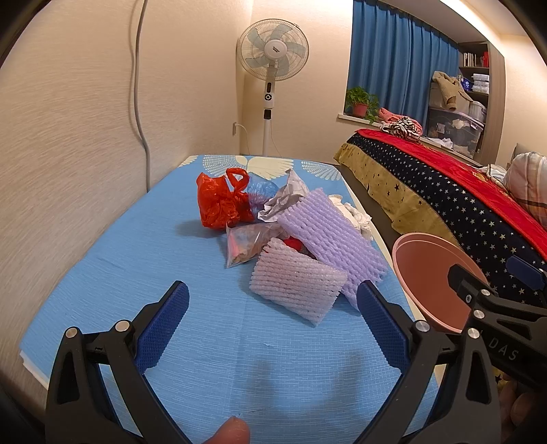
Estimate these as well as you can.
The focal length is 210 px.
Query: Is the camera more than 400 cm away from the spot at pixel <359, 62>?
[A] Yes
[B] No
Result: B
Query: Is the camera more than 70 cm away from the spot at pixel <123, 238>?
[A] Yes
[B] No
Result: B
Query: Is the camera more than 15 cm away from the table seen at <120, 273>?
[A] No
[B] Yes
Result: B
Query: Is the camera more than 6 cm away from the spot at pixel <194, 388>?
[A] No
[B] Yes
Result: B
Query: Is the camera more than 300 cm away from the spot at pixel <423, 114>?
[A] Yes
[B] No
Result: B
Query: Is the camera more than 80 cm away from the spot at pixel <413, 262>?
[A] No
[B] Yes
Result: A
